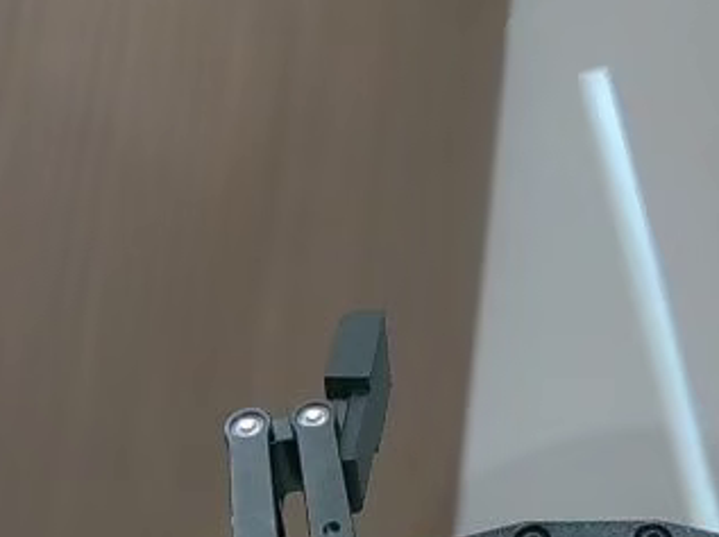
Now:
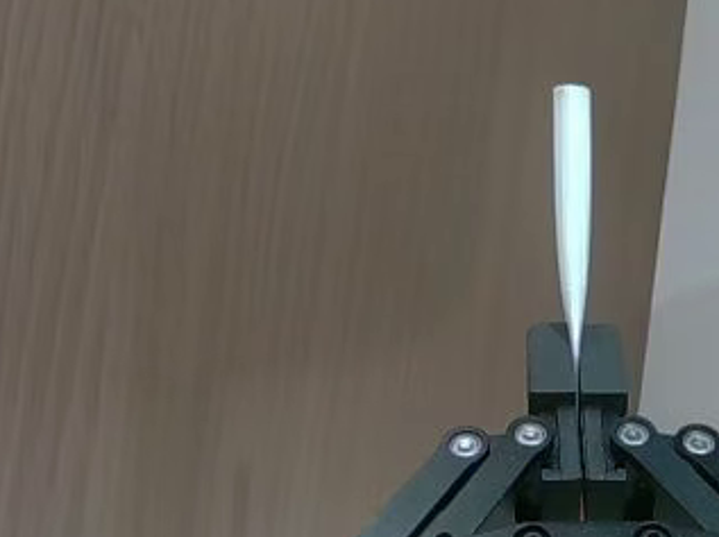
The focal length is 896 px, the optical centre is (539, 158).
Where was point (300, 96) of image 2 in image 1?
[101, 314]
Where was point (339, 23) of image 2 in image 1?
[141, 239]
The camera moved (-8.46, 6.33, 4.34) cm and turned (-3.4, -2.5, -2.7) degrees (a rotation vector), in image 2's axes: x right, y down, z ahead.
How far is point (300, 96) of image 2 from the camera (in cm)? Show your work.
Same point in image 1: (101, 314)
Lens distortion: small
With the camera's turn undone = (101, 314) rotated by (3.4, 2.5, 2.7) degrees = (146, 238)
Parallax in x = 146 - 300 = -154 px
Pixels from centre = 146 - 539 = -393 px
Depth = (focal length * move right - pixels from centre * move ahead) / parallax = (896 * (-8.46) - (-393) * 4.34) / (-154) = (-7580.16 - (-1705.62)) / (-154) = -5874.54 / (-154) = 38.1 cm
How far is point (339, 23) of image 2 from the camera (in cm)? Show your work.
Same point in image 1: (141, 239)
Lens distortion: small
With the camera's turn undone = (141, 239) rotated by (3.4, 2.5, 2.7) degrees = (186, 167)
Parallax in x = 186 - 339 = -153 px
Pixels from centre = 186 - 539 = -353 px
Depth = (focal length * move right - pixels from centre * move ahead) / parallax = (896 * (-8.46) - (-353) * 4.34) / (-153) = (-7580.16 - (-1532.02)) / (-153) = -6048.14 / (-153) = 39.5 cm
